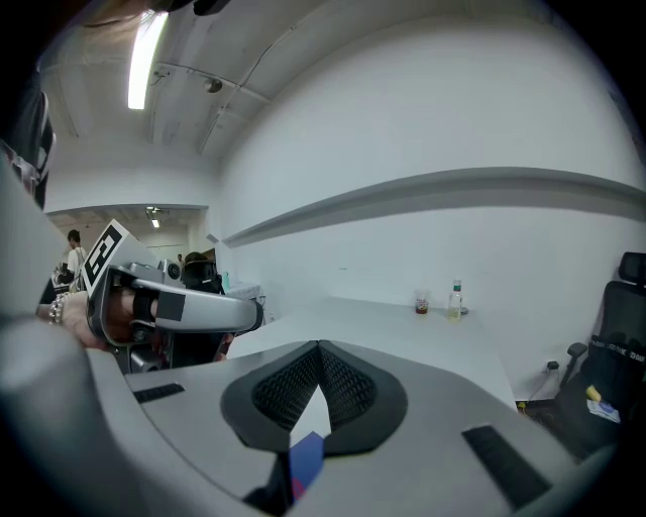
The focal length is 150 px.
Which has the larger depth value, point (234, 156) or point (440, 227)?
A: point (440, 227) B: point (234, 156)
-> B
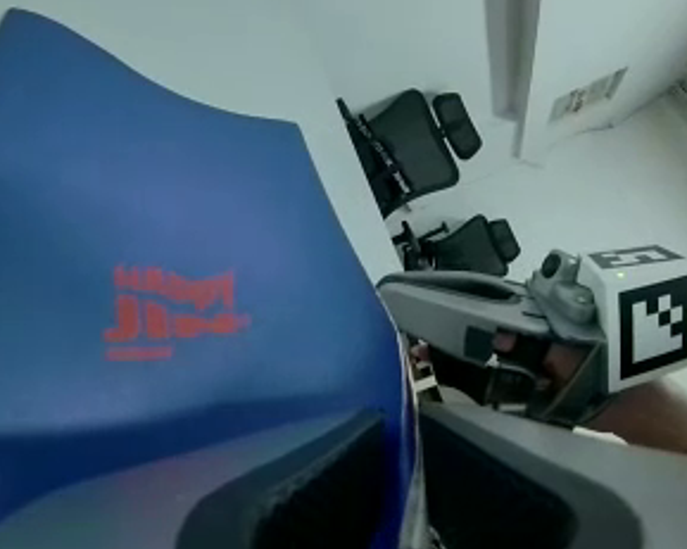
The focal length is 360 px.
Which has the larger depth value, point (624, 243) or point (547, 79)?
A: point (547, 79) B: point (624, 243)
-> B
